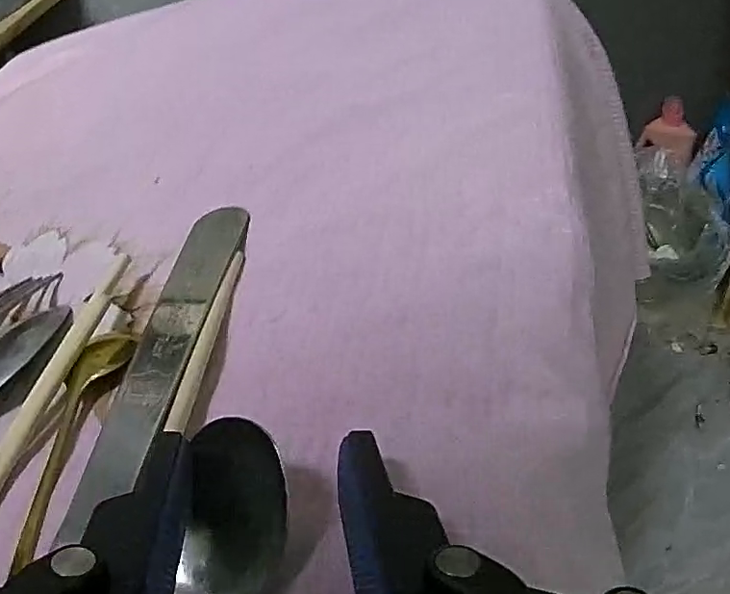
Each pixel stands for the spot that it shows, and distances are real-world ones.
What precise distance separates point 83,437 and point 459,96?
180mm

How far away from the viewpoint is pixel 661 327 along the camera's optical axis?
3.088ft

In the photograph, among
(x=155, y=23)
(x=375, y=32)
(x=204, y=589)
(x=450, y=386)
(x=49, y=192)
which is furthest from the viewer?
(x=155, y=23)

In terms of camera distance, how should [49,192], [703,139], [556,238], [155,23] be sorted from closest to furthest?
[556,238] < [49,192] < [155,23] < [703,139]

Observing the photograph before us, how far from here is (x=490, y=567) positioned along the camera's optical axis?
8.0 cm

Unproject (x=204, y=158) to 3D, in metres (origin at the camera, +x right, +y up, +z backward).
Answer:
(-0.065, 0.057, -0.233)

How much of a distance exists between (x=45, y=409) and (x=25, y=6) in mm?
724

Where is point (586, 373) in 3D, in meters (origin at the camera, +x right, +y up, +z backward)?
(0.056, -0.018, -0.139)

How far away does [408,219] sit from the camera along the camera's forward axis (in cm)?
18.2

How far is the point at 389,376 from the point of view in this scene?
0.475ft

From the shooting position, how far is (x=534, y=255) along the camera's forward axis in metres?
0.162

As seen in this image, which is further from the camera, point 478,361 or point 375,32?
point 375,32

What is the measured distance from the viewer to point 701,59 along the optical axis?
2.993 ft

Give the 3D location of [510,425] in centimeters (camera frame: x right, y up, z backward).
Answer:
(3.3, -2.8, -12.9)

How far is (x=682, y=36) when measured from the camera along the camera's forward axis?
34.99 inches

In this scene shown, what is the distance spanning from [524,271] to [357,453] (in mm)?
76

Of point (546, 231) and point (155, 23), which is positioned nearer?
point (546, 231)

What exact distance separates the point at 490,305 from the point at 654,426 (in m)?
0.829

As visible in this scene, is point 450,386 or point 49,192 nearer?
point 450,386

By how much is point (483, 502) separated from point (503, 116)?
0.143 metres

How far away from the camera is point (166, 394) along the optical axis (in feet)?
0.485

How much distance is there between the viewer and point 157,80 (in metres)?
0.297

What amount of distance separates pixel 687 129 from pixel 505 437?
1.096 m
